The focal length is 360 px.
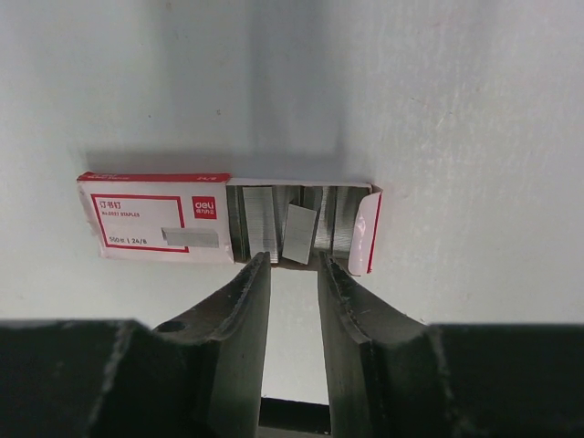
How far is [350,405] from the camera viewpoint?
0.07 metres

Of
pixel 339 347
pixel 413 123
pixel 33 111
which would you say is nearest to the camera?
pixel 339 347

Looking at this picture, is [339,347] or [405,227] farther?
[405,227]

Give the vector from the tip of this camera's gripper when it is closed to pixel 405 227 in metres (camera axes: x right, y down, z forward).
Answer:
(0.047, -0.014, 0.001)

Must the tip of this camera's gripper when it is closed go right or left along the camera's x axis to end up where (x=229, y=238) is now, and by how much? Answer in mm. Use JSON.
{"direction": "left", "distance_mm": 27}

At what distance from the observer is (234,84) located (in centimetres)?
13.6

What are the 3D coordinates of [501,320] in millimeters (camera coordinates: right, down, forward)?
(94, 46, 162)

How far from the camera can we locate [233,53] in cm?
13.1

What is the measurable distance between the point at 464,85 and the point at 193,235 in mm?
120

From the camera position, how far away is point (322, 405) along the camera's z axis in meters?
0.21

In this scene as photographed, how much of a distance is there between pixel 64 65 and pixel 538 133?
184 mm

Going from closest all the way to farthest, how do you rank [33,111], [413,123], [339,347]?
[339,347] < [413,123] < [33,111]

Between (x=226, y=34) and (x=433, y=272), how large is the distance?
128 mm

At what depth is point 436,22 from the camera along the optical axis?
0.12 m

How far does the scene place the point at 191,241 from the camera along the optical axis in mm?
154

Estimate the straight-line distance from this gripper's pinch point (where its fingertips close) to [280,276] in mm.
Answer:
23

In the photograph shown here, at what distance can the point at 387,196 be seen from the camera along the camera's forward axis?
146mm

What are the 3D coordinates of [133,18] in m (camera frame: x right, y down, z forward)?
(-0.060, -0.075, 0.131)

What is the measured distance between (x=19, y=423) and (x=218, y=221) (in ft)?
0.40

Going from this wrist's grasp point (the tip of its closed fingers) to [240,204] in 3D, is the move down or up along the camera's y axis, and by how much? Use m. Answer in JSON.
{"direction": "up", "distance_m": 0.024}

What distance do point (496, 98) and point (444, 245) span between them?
0.06m

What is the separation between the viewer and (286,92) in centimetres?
13.5

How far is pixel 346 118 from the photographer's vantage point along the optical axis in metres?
0.14

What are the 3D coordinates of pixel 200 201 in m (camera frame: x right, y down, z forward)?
(-0.039, -0.008, 0.146)

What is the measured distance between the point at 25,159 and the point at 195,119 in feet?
0.29

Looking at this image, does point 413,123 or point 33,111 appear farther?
point 33,111
